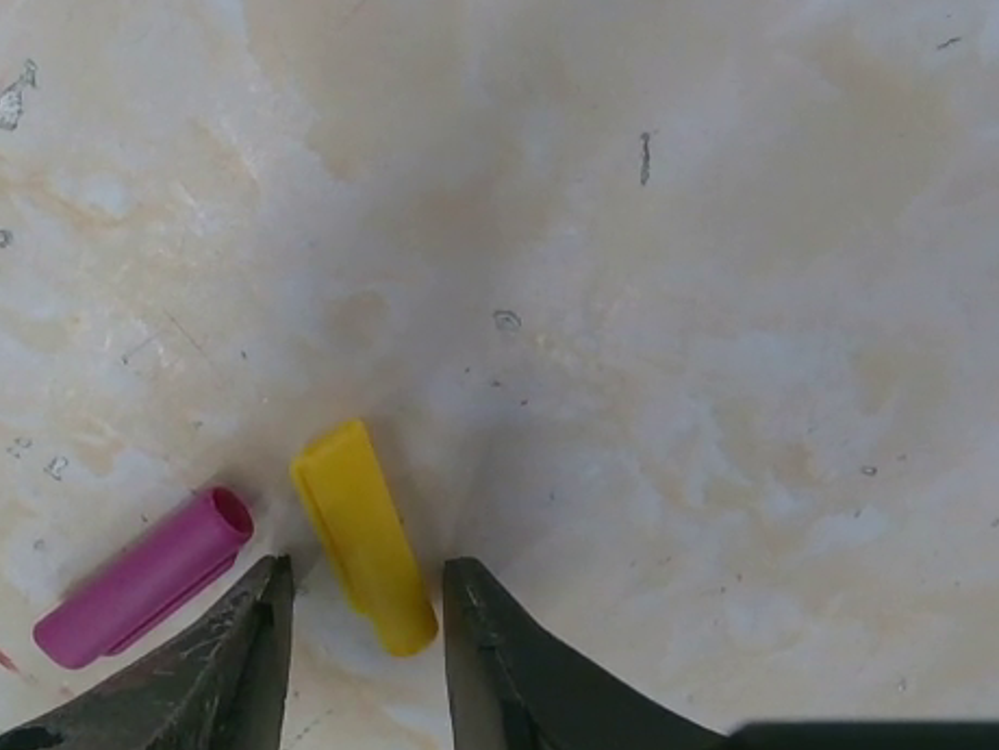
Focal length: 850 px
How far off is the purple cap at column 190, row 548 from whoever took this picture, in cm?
It's 13.8 cm away.
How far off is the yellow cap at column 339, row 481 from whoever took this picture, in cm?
It's 13.5 cm away.
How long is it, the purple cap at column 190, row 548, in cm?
Roughly 4.2 cm.
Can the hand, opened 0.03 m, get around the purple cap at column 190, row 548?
Yes.
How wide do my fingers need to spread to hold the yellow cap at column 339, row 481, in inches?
The yellow cap at column 339, row 481: about 0.5 in.
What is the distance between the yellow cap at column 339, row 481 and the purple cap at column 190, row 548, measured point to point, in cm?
Roughly 2.7 cm.
